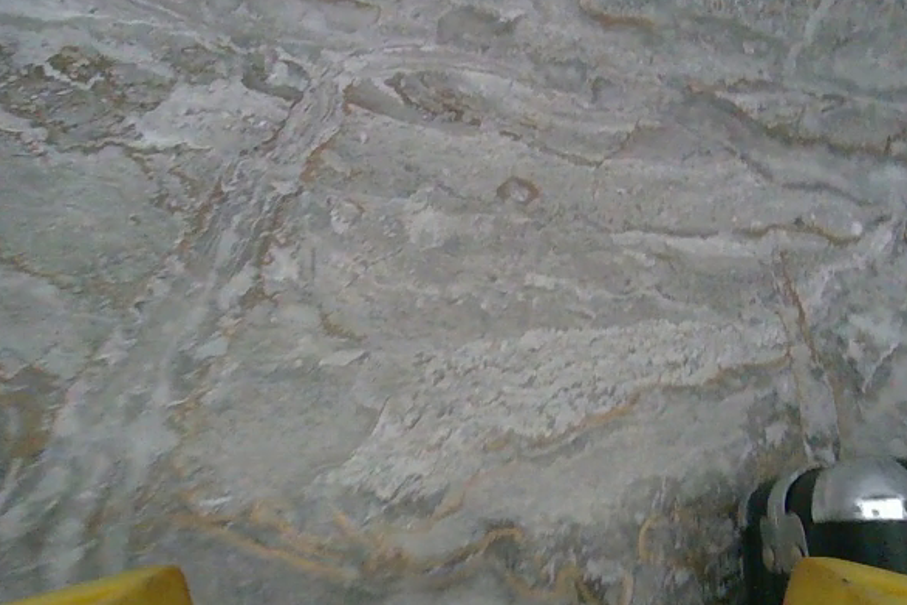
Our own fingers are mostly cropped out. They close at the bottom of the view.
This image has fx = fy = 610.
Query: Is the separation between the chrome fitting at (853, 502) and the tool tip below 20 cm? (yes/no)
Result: yes
